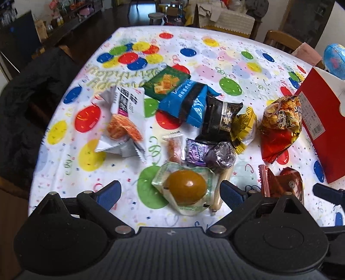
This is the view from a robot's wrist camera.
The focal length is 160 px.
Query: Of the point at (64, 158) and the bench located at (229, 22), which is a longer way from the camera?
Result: the bench located at (229, 22)
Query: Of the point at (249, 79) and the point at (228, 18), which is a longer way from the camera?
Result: the point at (228, 18)
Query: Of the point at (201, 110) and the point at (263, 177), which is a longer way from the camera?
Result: the point at (201, 110)
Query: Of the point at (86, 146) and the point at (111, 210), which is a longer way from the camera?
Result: the point at (86, 146)
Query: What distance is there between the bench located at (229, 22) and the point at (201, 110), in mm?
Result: 1918 mm
